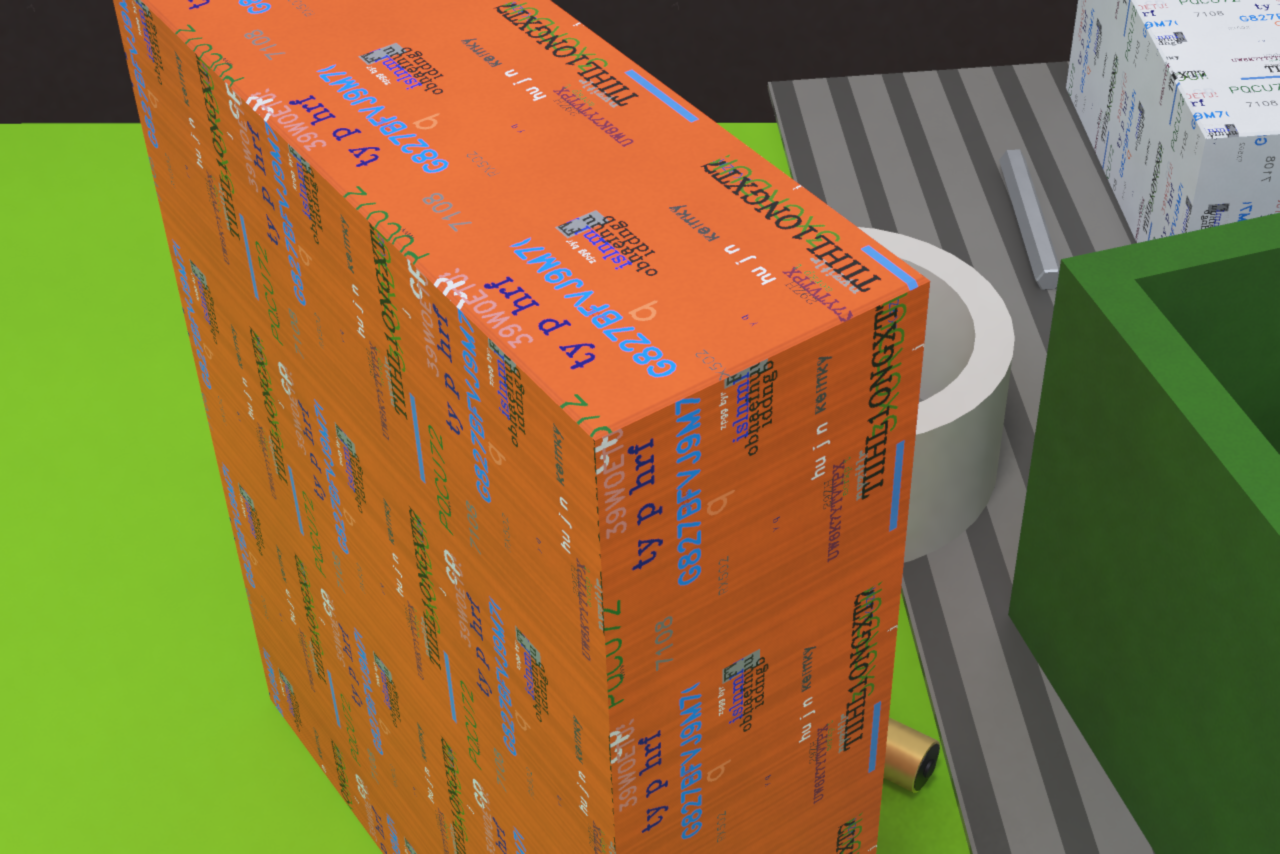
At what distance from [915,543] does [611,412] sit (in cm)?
28.4

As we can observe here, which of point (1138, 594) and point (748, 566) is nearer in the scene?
point (748, 566)

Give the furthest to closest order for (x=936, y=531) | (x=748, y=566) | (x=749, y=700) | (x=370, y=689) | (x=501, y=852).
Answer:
1. (x=936, y=531)
2. (x=370, y=689)
3. (x=501, y=852)
4. (x=749, y=700)
5. (x=748, y=566)

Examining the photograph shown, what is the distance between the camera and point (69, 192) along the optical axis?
2.295 feet

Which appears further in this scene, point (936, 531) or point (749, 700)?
point (936, 531)

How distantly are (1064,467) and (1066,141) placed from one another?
25.9 cm

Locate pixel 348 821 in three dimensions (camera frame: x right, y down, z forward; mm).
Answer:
(-73, 98, 490)

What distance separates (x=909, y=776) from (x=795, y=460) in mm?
204

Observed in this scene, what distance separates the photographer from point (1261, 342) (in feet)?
1.557

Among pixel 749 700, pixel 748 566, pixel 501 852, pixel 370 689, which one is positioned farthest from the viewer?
pixel 370 689

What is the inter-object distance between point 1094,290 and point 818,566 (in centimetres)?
15.2

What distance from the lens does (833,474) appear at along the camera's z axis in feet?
1.019

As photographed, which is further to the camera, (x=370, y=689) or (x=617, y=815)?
(x=370, y=689)

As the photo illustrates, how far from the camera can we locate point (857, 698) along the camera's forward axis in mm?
354

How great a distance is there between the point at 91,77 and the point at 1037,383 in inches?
25.47

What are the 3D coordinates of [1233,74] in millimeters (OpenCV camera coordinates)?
(183, -109, 607)

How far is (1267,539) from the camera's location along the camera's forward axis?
1.280 ft

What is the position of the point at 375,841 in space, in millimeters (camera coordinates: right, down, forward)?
(-65, 102, 483)

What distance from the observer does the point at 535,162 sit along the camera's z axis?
1.057 ft

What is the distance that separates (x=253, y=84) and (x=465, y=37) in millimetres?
39

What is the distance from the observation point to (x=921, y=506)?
0.537 metres

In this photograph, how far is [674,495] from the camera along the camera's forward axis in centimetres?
28.9

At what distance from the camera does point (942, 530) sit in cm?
54.9
